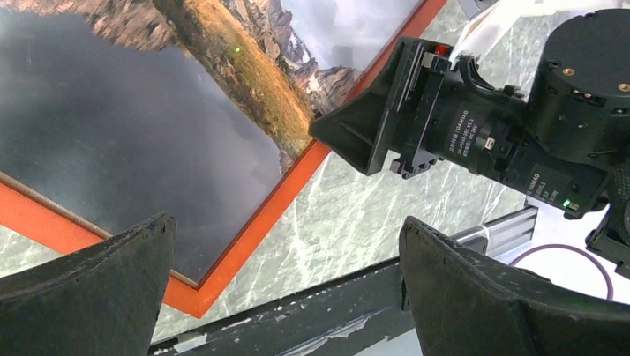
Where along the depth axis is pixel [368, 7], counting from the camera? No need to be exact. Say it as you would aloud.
thirty-five centimetres
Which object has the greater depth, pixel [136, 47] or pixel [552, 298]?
pixel [136, 47]
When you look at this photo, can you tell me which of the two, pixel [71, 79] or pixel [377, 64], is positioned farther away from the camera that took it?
pixel [377, 64]
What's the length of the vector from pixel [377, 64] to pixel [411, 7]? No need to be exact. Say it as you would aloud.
seven centimetres
